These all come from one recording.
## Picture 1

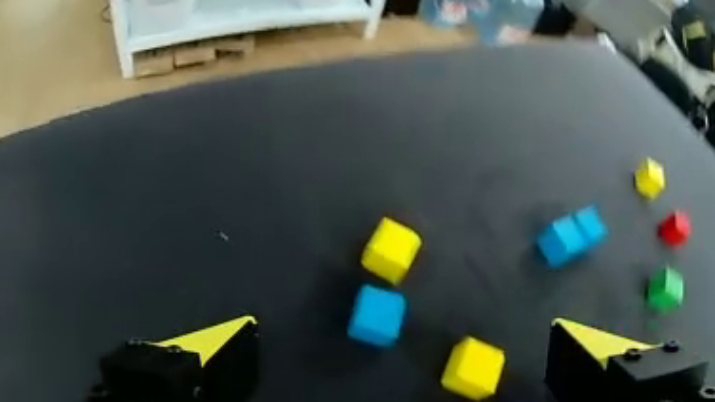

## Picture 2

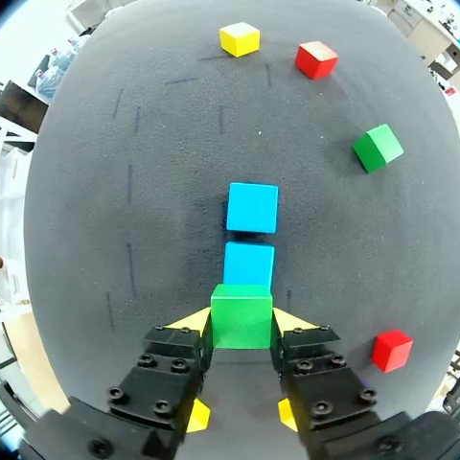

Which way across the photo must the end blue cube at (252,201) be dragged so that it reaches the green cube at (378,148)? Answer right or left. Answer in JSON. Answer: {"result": "right"}
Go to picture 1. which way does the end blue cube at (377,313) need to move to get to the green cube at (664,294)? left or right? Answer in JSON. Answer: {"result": "right"}
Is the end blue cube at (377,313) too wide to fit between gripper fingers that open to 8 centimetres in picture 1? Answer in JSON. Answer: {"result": false}
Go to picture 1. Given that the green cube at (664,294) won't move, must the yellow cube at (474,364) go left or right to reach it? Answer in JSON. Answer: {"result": "right"}
